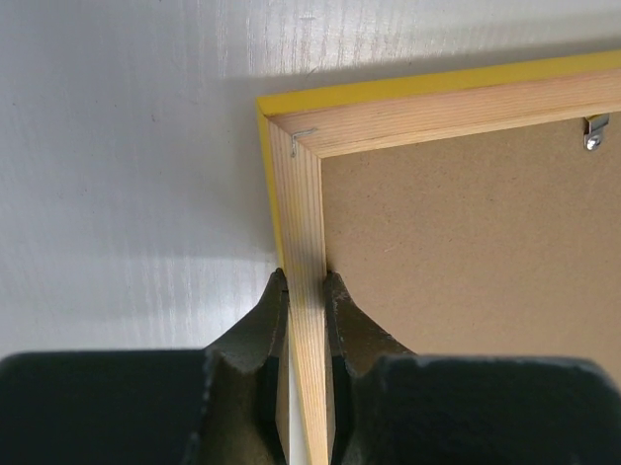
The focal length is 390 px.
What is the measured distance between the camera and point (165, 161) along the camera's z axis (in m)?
0.123

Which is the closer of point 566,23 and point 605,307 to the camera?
point 566,23

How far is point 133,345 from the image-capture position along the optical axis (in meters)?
0.161

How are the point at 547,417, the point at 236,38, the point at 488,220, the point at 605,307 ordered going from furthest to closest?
the point at 605,307
the point at 488,220
the point at 236,38
the point at 547,417

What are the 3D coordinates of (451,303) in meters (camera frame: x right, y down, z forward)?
(0.061, 0.031, 0.171)

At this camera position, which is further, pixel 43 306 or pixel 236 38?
pixel 43 306

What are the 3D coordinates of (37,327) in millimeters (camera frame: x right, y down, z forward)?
(-103, 36, 145)

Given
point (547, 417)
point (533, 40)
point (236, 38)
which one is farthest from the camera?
point (533, 40)

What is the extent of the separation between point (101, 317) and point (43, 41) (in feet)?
0.318

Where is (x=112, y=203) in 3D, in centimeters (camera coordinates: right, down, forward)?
(-6.5, -0.9, 12.6)

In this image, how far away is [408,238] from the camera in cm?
15.0

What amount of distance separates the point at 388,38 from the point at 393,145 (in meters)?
0.032

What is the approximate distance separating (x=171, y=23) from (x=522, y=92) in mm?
110

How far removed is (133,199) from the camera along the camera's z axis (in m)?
0.127

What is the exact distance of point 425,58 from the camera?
0.125 m

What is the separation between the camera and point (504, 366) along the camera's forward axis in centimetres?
3.3

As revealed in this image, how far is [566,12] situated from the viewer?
127mm

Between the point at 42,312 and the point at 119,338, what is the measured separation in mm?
29

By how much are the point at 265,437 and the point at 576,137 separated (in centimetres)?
14.6

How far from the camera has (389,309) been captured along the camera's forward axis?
0.543ft

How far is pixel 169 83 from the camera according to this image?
0.111 m

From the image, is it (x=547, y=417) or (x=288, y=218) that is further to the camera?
(x=288, y=218)

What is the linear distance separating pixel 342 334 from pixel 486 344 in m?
0.130
